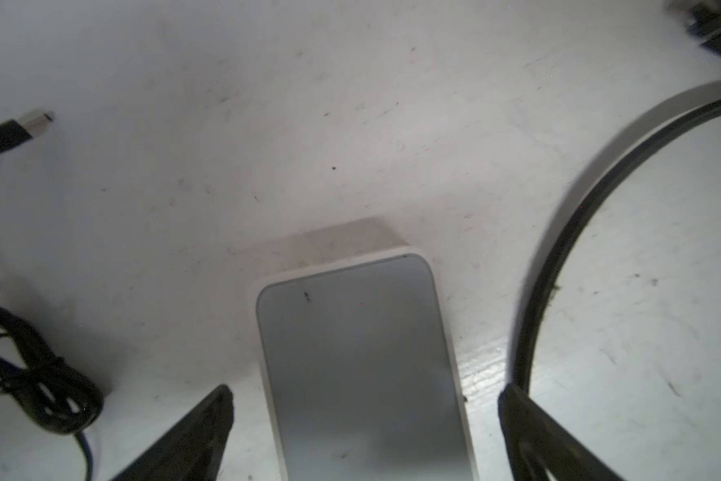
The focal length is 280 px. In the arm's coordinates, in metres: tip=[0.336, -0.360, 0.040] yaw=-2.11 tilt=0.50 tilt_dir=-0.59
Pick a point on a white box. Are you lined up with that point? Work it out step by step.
White box: pixel (346, 323)
Spot straight below the gripper: (361, 393)
Gap right in the picture ≈ -0.005 m
Gap up in the picture ≈ 0.024 m
Picture right, in the arm's axes = (cos(yaw), sin(yaw)) = (cos(-2.11), sin(-2.11)) = (-0.513, -0.858)
Picture up, in the arm's axes = (-sin(yaw), cos(yaw)) = (0.858, -0.513)
Move = gap right * picture right + gap up * picture up = -0.005 * (-0.513, -0.858) + 0.024 * (0.858, -0.513) = (0.023, -0.008) m
Target = tip + move = (0.336, -0.360) + (0.023, -0.008) = (0.359, -0.368) m
Length of the move = sqrt(0.023^2 + (-0.008)^2) = 0.024 m
Lined up (within 0.02 m)? 0.024 >= 0.02, so no
